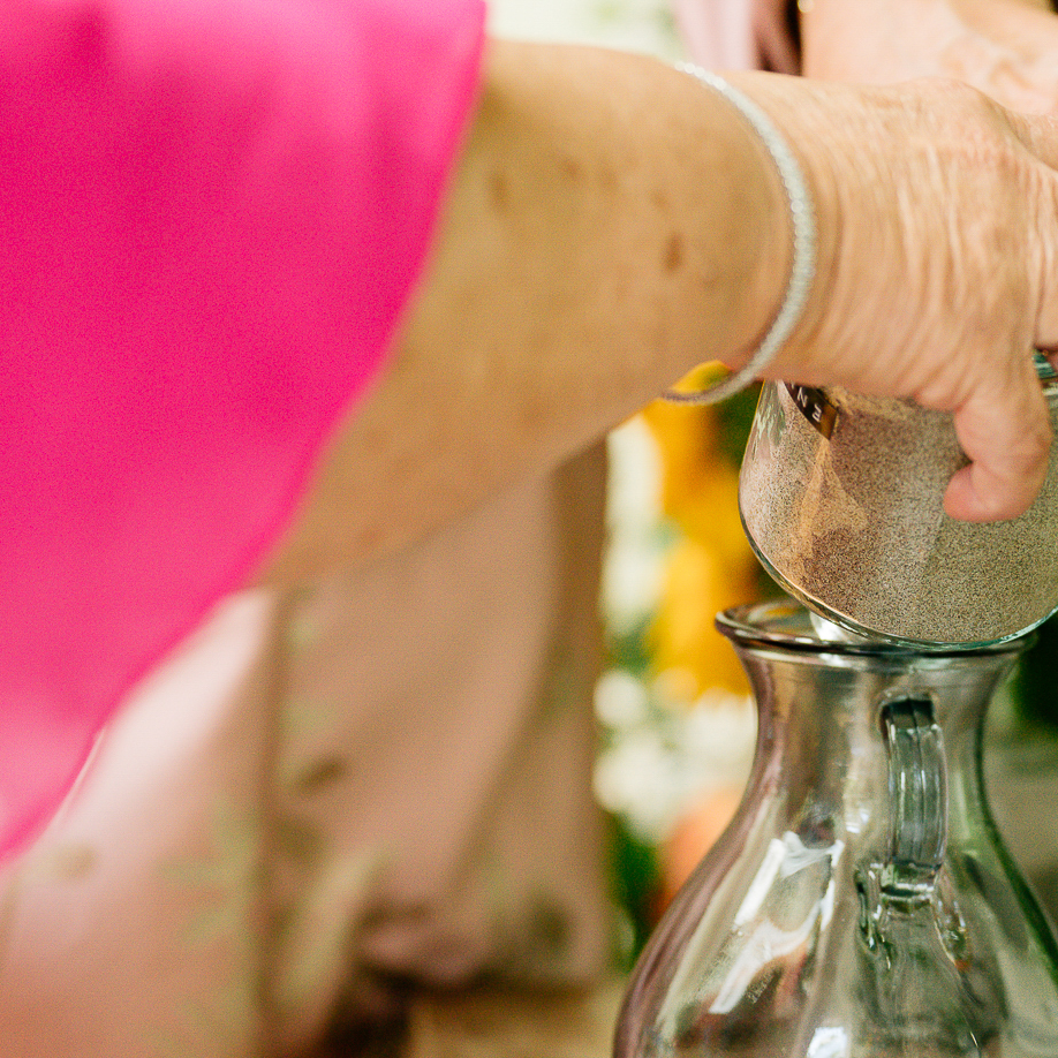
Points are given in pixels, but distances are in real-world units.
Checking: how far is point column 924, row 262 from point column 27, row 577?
around 21 cm

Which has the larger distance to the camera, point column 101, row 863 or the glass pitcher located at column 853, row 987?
point column 101, row 863

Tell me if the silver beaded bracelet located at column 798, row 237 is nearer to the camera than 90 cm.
yes

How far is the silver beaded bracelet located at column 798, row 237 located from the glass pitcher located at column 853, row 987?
around 20 cm

